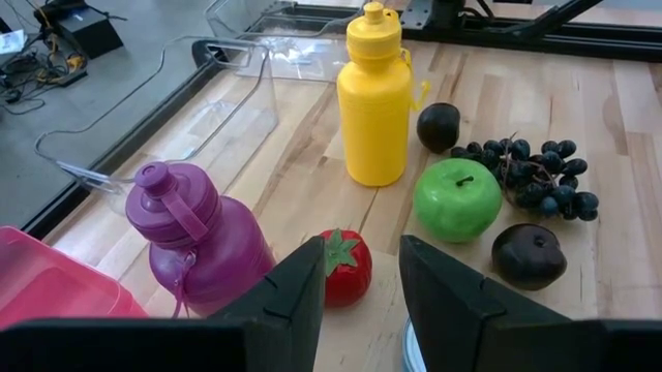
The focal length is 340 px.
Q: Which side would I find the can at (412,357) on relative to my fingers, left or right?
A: The answer is right.
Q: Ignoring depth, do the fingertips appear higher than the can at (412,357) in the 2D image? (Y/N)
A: Y.
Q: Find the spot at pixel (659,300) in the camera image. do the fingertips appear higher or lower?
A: In the camera image, the fingertips appear higher than the spot at pixel (659,300).
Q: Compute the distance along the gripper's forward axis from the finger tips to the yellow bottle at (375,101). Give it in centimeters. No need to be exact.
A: About 22 cm along the axis.
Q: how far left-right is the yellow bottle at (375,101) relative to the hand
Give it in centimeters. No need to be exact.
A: That's 3 cm to the right.
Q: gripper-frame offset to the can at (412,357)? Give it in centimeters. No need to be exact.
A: The fingertips will meet the can at (412,357) after a gripper-frame move of 5 cm to the right, 16 cm down and 10 cm forward.
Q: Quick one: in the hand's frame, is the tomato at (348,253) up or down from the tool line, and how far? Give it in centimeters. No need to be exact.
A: The up/down move of the end effector in its own frame that lines it up with the tomato at (348,253) is 9 cm down.
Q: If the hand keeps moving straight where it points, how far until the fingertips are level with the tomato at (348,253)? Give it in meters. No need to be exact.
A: I'd say 0.15 m.
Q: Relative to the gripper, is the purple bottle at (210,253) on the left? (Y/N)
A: Y
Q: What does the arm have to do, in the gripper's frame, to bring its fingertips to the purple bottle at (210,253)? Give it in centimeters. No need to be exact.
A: The gripper should go 8 cm to the left, 5 cm down and 7 cm forward.
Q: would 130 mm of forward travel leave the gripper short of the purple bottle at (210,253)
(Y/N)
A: N
